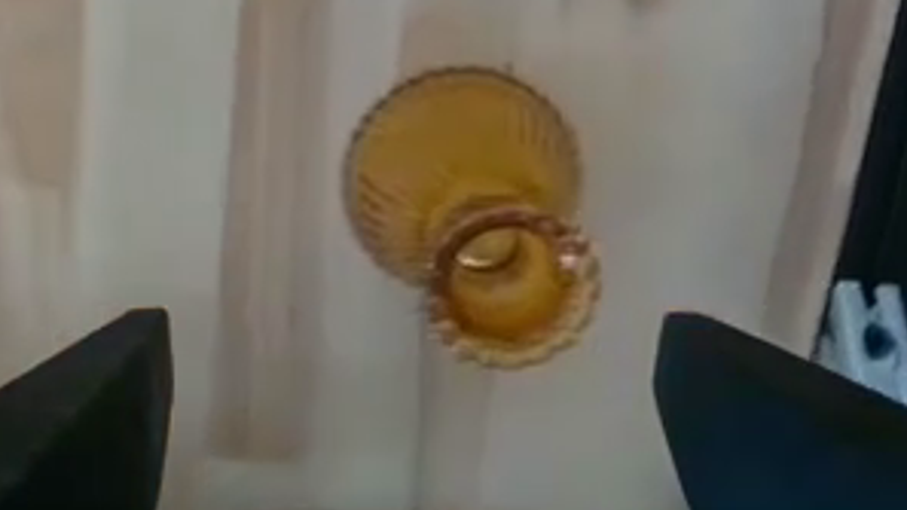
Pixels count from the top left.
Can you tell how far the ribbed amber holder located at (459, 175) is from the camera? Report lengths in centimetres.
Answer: Roughly 26.2 centimetres
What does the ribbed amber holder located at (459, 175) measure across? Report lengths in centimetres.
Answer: Roughly 6.3 centimetres
